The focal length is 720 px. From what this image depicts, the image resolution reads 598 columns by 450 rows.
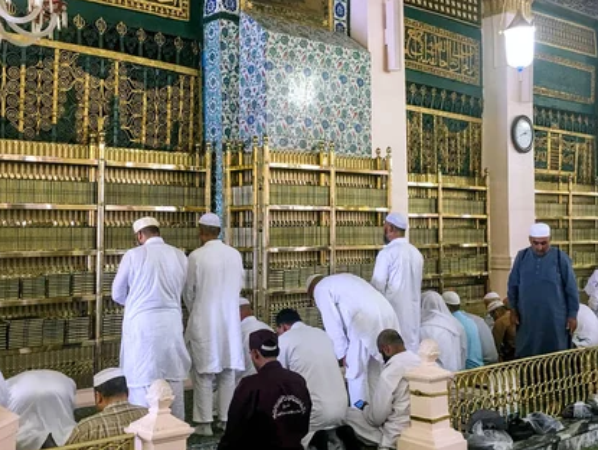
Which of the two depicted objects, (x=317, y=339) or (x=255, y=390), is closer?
(x=255, y=390)

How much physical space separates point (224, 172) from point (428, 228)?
8.75ft

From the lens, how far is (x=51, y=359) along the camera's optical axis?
185 inches

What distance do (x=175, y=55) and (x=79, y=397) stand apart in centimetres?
263

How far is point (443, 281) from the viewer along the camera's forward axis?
7.39 m

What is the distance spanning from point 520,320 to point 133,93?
3227 millimetres

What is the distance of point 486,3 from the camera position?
801cm

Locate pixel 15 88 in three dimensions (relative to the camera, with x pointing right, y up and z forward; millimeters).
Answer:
(-1881, 902, 4725)

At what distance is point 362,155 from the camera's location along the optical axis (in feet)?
20.5

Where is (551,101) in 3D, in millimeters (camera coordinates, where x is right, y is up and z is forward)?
(3077, 1505, 8857)

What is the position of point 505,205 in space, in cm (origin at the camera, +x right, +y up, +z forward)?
(224, 21, 789)

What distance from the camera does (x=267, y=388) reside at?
3.03 m

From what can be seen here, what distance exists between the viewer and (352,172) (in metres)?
6.14

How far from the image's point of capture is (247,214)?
18.1 feet

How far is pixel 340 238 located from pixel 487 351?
1.46 meters

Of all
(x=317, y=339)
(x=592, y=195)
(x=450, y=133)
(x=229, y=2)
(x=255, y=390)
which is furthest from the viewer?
(x=592, y=195)

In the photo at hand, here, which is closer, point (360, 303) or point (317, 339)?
point (317, 339)

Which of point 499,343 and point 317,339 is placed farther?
point 499,343

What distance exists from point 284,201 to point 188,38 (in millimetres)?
1498

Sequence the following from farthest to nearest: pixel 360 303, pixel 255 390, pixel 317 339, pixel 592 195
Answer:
pixel 592 195
pixel 360 303
pixel 317 339
pixel 255 390

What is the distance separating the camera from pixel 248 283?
5.49 metres

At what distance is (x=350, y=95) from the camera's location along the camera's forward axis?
613 cm

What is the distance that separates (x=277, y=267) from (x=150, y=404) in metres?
3.09
